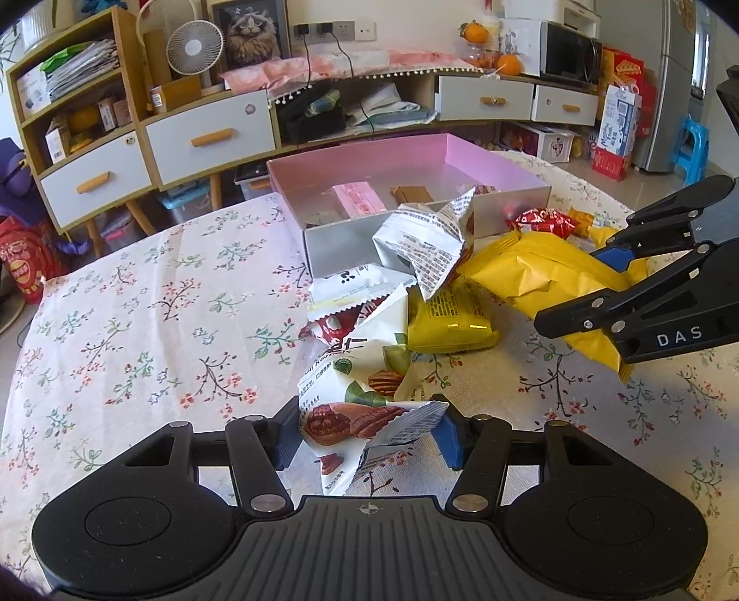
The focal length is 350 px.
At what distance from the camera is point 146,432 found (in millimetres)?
183

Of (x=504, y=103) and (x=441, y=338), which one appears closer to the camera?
(x=441, y=338)

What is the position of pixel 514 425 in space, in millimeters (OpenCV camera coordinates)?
(80, 59, 175)

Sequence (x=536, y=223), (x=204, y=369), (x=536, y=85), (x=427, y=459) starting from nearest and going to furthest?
(x=427, y=459) → (x=204, y=369) → (x=536, y=223) → (x=536, y=85)

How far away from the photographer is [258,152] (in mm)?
912

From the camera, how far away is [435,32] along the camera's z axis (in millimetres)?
1035

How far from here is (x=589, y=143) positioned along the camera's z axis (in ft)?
4.436

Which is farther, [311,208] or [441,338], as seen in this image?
[311,208]

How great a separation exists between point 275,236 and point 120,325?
177 mm

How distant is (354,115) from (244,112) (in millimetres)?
359

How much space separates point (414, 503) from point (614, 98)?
180.8cm

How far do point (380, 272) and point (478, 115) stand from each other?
1.201 metres

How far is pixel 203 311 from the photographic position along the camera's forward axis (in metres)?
0.261

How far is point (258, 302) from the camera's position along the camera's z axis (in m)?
0.264

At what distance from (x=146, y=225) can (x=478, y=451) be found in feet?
3.875

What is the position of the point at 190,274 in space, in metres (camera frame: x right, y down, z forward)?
(-0.173, -0.044, 0.298)

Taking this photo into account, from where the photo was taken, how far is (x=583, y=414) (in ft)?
0.565

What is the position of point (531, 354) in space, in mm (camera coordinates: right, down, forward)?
(105, 23, 208)

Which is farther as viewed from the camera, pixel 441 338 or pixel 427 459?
pixel 441 338

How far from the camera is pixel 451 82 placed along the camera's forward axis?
3.113ft

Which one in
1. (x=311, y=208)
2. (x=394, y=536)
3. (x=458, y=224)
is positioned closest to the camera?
(x=394, y=536)

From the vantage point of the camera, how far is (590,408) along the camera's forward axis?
175mm

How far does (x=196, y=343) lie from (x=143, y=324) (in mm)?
70
